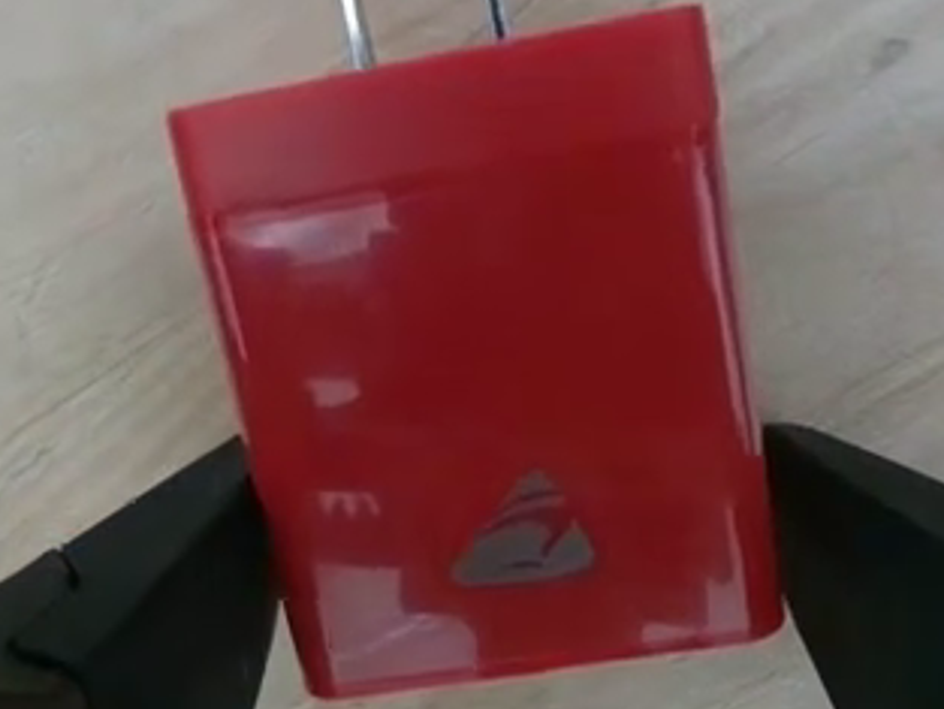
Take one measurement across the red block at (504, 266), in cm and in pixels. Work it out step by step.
Physical span ≈ 4.3 cm
Endpoints: (214, 310), (727, 234)
Span in pixels = √((727 − 214)² + (310 − 234)²) = 519 px
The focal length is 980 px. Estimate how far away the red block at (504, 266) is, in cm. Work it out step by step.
Depth = focal length × physical span / span in pixels = 980 × 4.3 / 519 = 8.1 cm
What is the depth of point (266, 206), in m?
0.080
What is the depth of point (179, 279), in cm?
11.1
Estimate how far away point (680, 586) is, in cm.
8.4
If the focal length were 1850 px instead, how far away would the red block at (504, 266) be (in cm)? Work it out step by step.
Depth = focal length × physical span / span in pixels = 1850 × 4.3 / 519 = 15.3 cm
